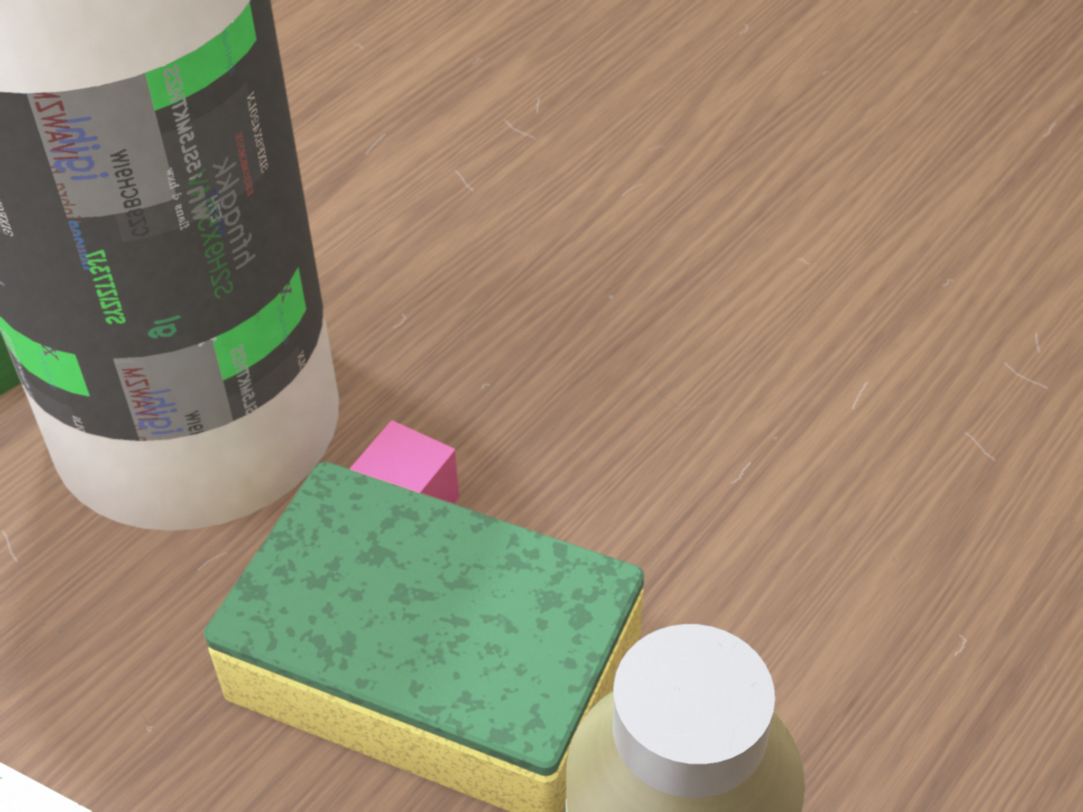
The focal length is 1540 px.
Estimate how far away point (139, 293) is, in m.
0.38
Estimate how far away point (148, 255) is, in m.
0.37
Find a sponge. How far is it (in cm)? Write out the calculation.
Pixel: (427, 636)
Opposite edges: (374, 757), (471, 510)
Size in the image = √((471 - 374)² + (757 - 510)²) = 265 px
Physical size ≈ 6.8 cm
Distance = focal length · physical size / size in the image = 1540 · 6.8 / 265 = 39.5 cm
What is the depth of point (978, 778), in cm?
39.0
